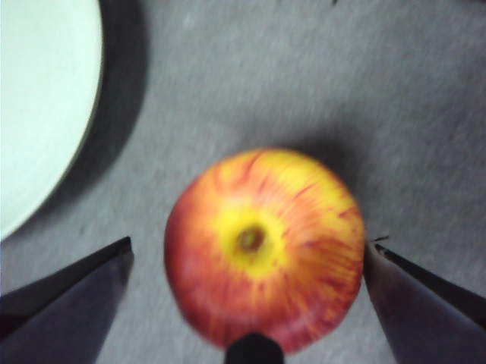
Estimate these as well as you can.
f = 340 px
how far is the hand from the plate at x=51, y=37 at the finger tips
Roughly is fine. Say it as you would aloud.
One hundred fifty-four millimetres
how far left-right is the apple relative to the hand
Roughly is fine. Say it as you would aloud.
Right by five millimetres
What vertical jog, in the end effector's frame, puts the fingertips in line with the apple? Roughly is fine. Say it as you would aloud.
Up by fourteen millimetres
